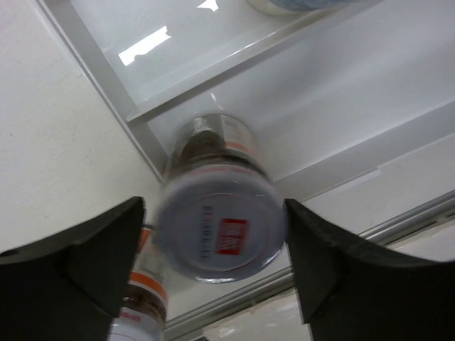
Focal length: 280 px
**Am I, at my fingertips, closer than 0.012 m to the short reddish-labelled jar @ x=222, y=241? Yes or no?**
No.

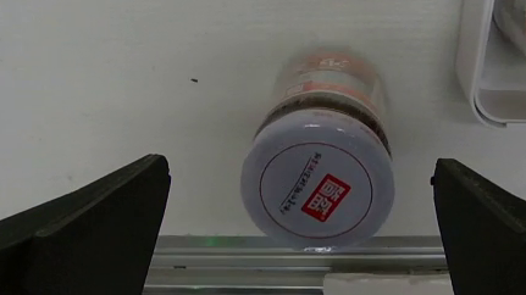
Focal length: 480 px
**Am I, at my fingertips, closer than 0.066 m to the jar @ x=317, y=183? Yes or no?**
Yes.

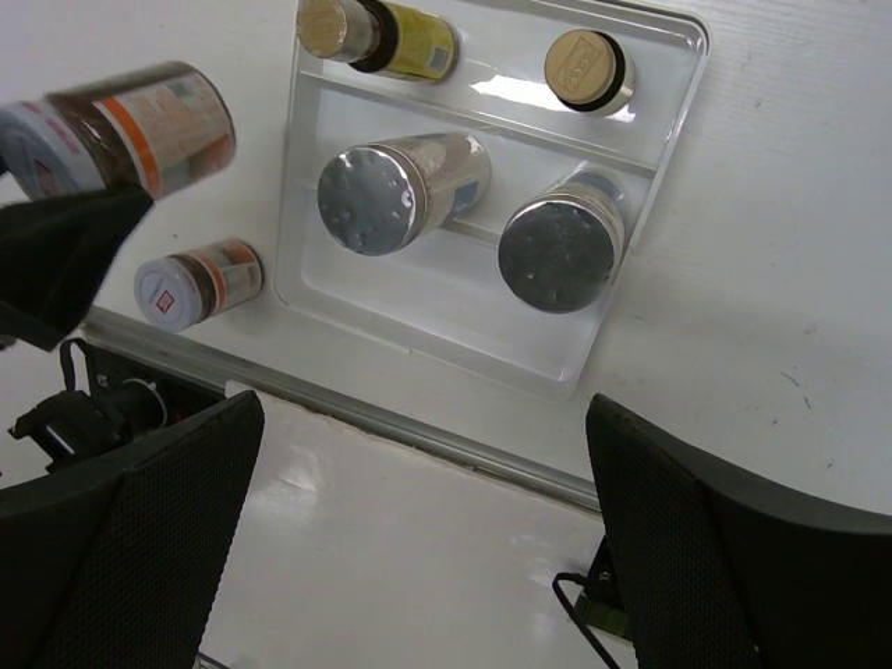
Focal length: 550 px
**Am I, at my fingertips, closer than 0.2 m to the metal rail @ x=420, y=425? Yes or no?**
No.

